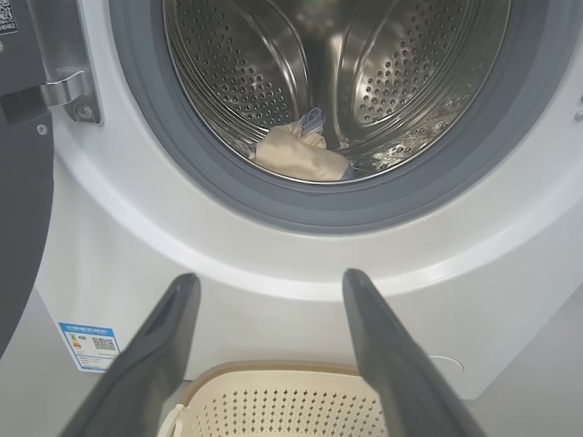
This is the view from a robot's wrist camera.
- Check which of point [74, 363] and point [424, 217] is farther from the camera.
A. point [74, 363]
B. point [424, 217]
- A
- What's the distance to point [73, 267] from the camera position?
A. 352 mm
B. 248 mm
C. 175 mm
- A
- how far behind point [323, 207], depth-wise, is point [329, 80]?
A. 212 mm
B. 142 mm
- A
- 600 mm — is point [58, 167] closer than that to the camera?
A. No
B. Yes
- B
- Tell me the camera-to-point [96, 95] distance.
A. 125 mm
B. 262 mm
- B
